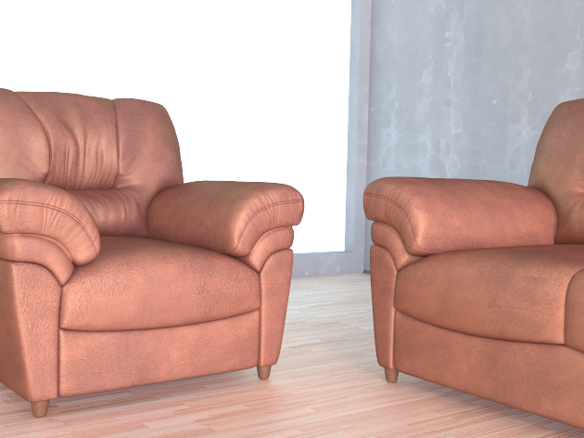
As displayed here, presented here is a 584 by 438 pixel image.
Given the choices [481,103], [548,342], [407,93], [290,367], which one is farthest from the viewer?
[407,93]

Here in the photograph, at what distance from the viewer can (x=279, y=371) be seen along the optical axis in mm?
2736

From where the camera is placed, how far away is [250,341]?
101 inches

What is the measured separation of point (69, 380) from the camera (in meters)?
2.24

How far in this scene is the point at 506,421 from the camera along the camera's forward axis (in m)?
2.20

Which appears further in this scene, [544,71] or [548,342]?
[544,71]

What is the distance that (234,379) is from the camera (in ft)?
8.65

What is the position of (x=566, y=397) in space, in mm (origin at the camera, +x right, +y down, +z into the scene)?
(686, 446, 2008)

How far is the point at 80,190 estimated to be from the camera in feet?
9.57

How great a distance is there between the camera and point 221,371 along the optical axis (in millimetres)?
2508

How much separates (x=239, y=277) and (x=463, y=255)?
0.68m

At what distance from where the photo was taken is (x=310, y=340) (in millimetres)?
3245

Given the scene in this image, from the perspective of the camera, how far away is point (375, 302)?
2.61 m

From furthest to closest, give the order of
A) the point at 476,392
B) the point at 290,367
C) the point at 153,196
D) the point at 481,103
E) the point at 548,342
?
the point at 481,103 > the point at 153,196 > the point at 290,367 > the point at 476,392 > the point at 548,342

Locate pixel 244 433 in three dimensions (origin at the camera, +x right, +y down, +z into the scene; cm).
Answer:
(-12, 54, 210)

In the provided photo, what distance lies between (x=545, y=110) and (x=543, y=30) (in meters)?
0.42

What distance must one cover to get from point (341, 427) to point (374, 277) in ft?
1.97

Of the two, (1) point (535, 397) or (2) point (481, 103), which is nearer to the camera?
(1) point (535, 397)

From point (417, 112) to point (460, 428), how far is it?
3.07 m

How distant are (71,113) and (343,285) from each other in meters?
2.27

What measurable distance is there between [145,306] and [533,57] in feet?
9.03

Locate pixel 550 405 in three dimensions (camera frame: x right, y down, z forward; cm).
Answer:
(66, 48, 205)

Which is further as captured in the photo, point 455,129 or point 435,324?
point 455,129
